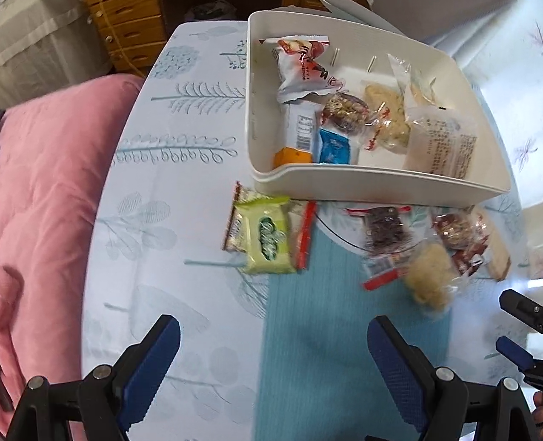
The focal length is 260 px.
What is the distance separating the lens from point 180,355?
0.221 m

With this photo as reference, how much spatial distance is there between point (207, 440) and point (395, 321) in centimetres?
24.1

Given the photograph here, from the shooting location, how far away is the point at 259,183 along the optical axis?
0.230m

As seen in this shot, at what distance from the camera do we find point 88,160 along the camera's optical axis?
42.4cm

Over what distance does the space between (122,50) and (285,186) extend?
1.302 m

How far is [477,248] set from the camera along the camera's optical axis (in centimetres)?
26.1

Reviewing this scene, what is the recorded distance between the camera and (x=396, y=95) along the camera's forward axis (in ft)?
1.019

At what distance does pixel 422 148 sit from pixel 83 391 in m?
0.308

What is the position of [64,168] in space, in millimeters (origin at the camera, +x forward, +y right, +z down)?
(401, -415, -120)

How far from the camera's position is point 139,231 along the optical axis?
0.255 m

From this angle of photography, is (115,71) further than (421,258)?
Yes

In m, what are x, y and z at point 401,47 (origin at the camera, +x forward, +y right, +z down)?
(0.295, 0.191, -0.267)

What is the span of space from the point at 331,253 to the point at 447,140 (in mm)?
176

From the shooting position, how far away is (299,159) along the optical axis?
0.270m

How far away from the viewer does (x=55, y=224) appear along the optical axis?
37.1 cm

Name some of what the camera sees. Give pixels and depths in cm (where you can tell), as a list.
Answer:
- pink quilt (30,232)
- pale rice cake (432,275): 23.5 cm
- red-wrapped snack (461,237): 25.6 cm
- pale blue leaf-print cloth (170,198): 26.9 cm
- white bin (378,181): 22.0 cm
- green packet (268,234): 23.4 cm

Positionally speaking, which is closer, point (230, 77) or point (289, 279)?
point (289, 279)

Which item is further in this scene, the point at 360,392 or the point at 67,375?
the point at 67,375
